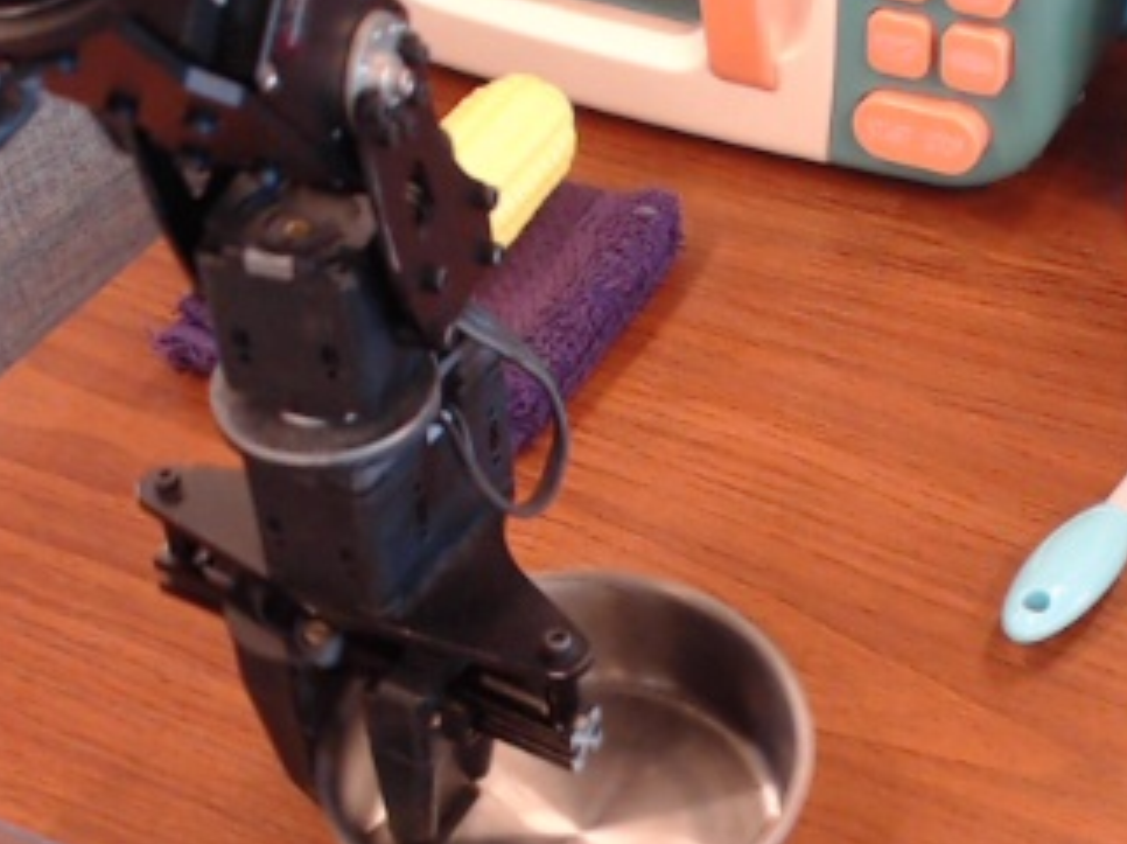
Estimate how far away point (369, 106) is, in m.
0.318
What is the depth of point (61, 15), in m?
0.249
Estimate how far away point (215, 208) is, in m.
0.353
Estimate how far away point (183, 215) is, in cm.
35.6
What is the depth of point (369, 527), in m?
0.381
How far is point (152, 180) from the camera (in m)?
0.344
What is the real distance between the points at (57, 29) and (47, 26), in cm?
0.2
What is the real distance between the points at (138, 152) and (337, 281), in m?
0.037
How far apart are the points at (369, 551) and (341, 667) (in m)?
0.047
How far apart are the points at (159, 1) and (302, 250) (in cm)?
7.8
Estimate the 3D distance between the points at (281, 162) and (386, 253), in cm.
3.5
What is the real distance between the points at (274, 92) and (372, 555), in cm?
11.2
